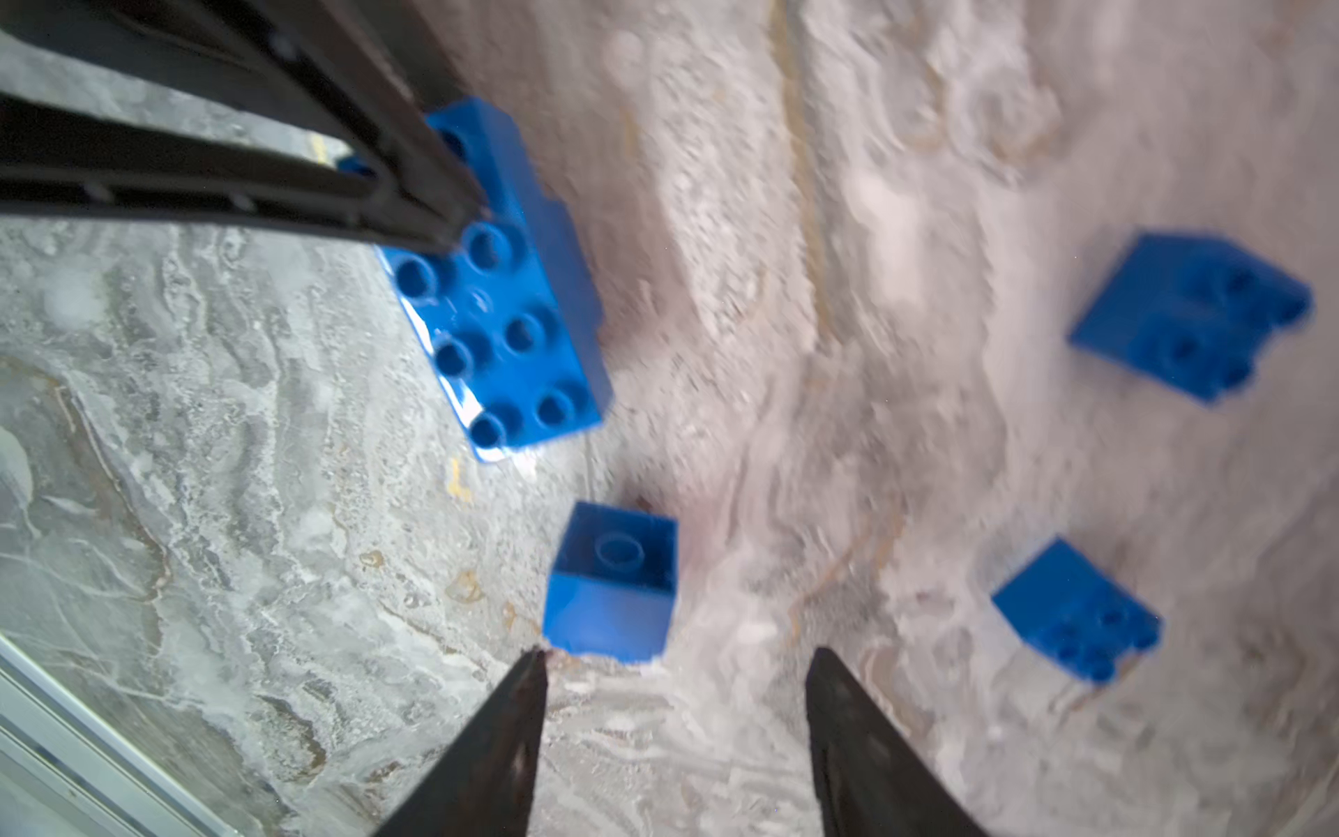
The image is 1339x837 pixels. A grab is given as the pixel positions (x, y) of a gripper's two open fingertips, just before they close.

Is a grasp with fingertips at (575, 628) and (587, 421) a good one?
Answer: Yes

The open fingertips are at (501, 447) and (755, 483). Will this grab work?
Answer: No

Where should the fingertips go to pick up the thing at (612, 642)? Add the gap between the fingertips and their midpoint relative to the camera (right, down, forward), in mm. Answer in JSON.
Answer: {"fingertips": [[501, 526], [737, 559]], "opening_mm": 73, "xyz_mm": [-15, 38, 143]}

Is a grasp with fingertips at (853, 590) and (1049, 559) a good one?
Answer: No

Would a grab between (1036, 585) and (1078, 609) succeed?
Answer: No

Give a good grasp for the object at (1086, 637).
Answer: [[961, 609], [1160, 568]]

